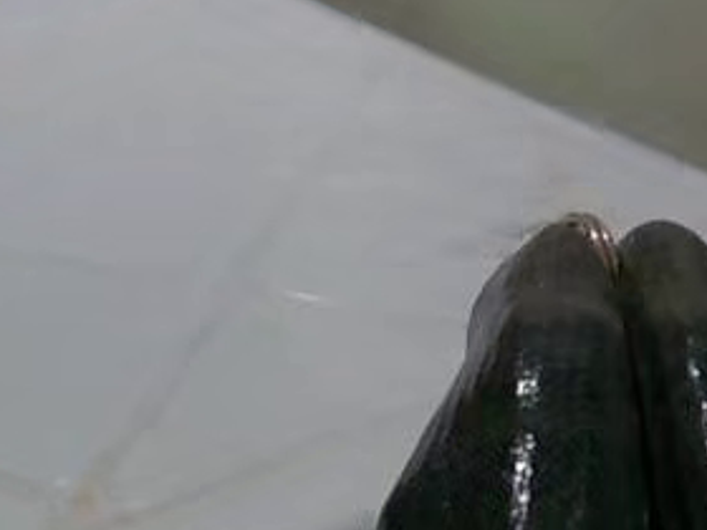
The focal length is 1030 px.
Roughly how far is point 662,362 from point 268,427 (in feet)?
0.815

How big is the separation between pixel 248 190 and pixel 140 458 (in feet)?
0.624

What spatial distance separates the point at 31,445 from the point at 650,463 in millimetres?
268

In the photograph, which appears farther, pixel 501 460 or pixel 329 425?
pixel 329 425

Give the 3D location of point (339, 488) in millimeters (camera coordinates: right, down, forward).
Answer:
(-3, 60, 284)

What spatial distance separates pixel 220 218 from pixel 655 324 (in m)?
0.380

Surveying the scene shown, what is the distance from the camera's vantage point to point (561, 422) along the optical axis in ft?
0.211

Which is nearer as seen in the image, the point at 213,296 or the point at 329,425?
the point at 329,425

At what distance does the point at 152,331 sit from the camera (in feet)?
1.187

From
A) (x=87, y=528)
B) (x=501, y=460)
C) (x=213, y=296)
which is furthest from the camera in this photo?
(x=213, y=296)

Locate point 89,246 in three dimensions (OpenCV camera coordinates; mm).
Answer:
(-102, -8, 422)

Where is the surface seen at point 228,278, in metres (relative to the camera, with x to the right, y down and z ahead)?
(-0.046, 0.005, 0.396)

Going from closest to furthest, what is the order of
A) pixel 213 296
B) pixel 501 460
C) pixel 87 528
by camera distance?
1. pixel 501 460
2. pixel 87 528
3. pixel 213 296

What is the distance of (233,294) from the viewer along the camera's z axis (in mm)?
386

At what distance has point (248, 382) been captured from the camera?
333mm

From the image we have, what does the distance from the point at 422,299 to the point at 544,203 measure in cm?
10.7

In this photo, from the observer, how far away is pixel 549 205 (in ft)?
1.485

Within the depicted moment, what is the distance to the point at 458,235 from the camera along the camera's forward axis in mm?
425

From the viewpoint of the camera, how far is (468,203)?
17.92 inches

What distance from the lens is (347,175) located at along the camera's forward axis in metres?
0.487

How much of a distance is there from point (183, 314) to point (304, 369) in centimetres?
5.9

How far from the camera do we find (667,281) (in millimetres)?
79
